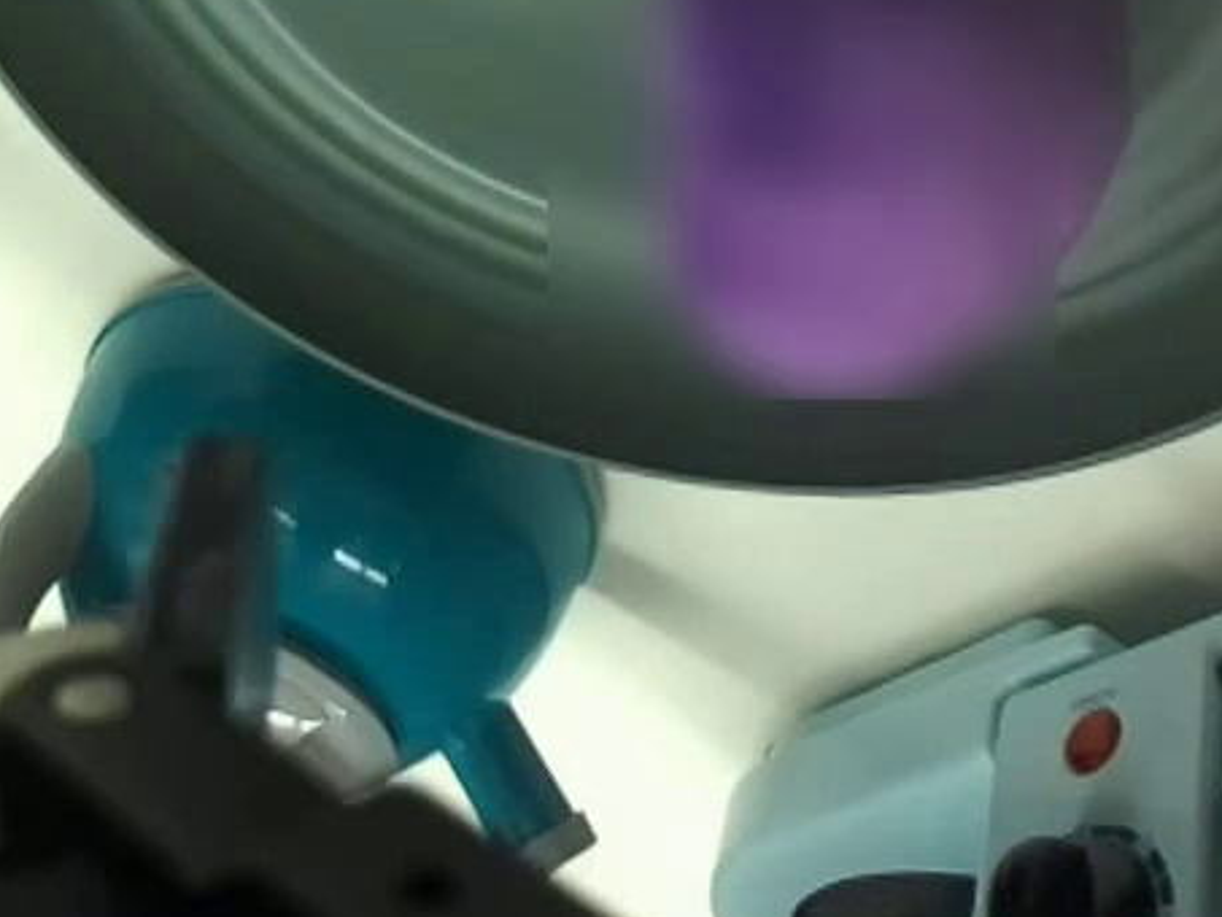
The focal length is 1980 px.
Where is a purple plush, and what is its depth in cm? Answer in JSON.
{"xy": [894, 36], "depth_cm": 24.7}
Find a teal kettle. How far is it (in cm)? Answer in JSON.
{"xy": [438, 521], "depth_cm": 41.8}
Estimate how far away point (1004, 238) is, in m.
0.255
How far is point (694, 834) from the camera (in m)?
0.559
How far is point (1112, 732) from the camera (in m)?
0.375
